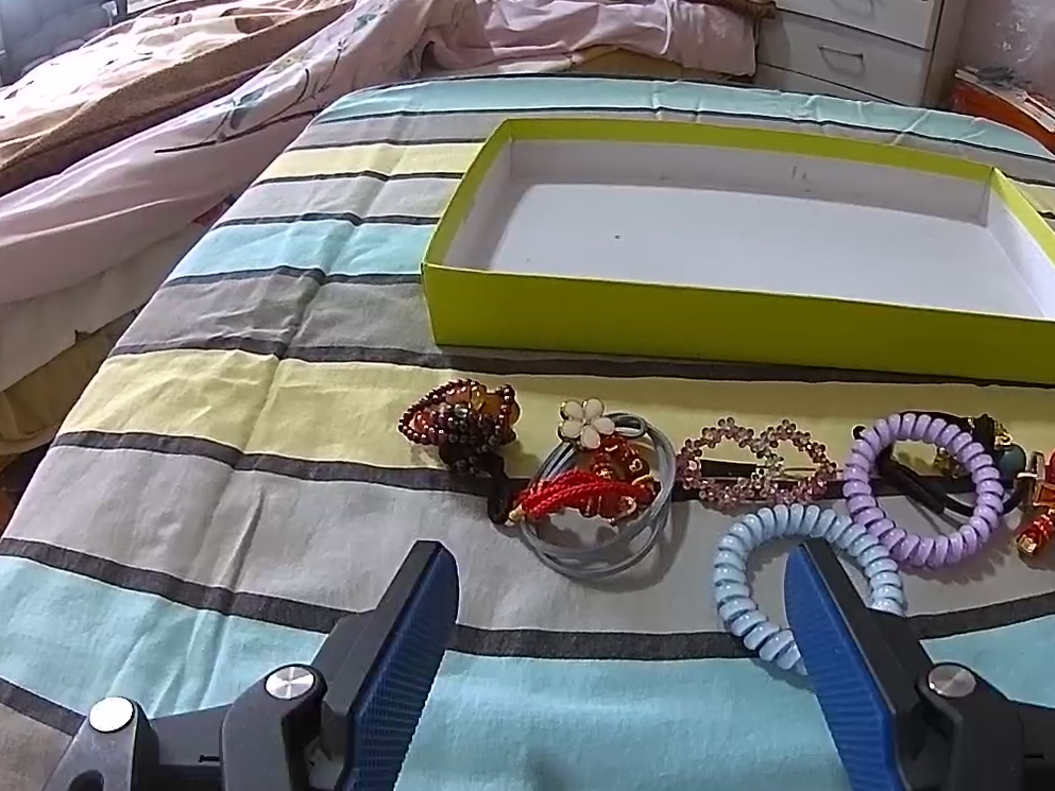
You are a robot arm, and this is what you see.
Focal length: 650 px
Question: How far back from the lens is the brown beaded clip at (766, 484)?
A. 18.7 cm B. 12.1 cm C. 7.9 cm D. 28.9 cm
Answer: A

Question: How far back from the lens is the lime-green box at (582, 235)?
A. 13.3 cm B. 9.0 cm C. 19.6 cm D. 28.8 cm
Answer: D

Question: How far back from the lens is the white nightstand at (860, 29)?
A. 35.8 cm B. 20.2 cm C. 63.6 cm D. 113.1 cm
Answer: D

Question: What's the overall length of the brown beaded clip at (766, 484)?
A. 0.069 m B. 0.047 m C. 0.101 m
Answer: B

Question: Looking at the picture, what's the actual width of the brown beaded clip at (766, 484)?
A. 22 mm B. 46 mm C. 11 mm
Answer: A

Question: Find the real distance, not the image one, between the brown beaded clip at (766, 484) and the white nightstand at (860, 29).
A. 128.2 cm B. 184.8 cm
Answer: A

